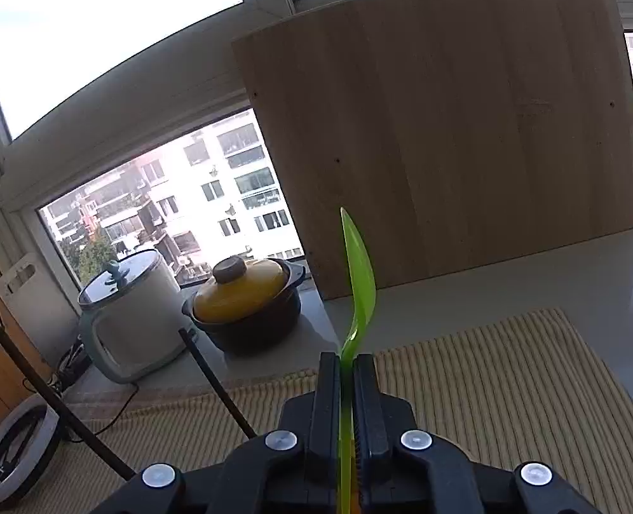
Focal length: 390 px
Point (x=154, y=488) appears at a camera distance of 0.062 m.
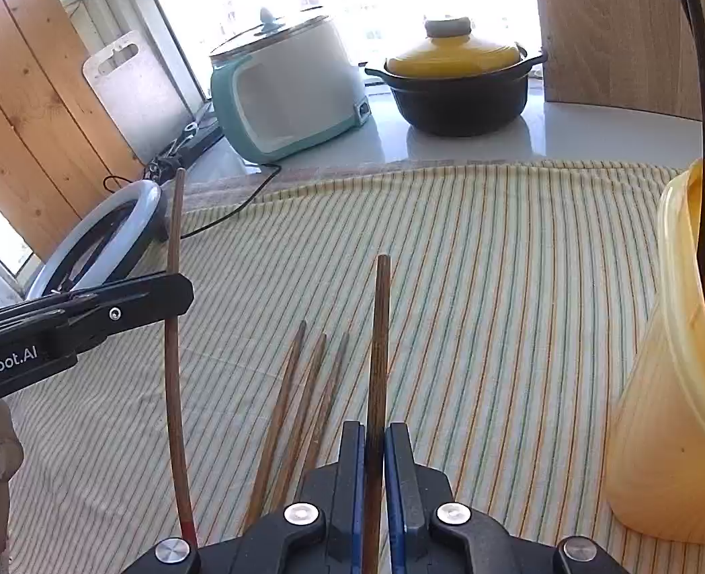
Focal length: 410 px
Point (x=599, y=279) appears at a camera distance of 0.244 m.
